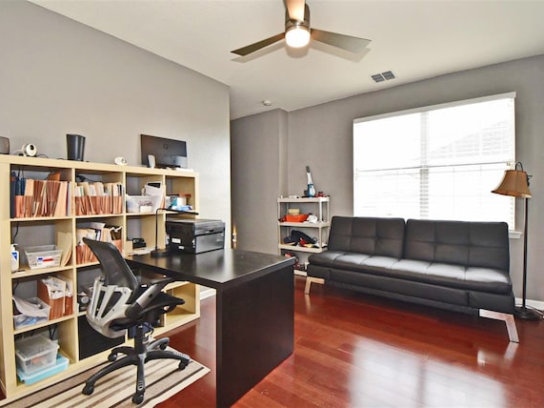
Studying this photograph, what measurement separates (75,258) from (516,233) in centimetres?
412

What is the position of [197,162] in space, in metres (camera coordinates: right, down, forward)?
(-0.89, -0.50, 3.41)

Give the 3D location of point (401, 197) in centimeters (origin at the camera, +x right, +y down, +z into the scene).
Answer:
(173, -8, 376)

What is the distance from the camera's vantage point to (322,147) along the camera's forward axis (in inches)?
177

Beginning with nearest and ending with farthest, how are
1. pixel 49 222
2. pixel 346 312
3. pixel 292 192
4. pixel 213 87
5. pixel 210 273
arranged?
1. pixel 210 273
2. pixel 49 222
3. pixel 346 312
4. pixel 213 87
5. pixel 292 192

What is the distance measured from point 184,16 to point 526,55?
341cm

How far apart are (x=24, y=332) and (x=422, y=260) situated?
3.62 m

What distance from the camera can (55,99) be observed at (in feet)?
7.48

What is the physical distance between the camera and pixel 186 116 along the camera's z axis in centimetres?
326

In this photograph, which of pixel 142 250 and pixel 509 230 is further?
pixel 509 230

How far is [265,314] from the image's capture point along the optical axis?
1.93 m

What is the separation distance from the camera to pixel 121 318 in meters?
1.66

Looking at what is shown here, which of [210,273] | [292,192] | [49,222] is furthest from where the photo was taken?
[292,192]

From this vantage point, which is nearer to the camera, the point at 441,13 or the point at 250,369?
the point at 250,369

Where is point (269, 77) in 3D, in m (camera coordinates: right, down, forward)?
(-0.03, -1.55, 3.49)

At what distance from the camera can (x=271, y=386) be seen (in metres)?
1.83

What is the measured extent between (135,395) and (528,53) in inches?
177

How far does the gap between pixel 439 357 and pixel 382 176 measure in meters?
2.38

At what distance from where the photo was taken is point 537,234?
2.90 meters

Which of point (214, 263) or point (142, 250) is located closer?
point (214, 263)

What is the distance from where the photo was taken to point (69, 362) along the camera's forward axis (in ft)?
6.65

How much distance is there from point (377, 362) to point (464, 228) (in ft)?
6.30

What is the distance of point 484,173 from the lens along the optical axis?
10.4ft
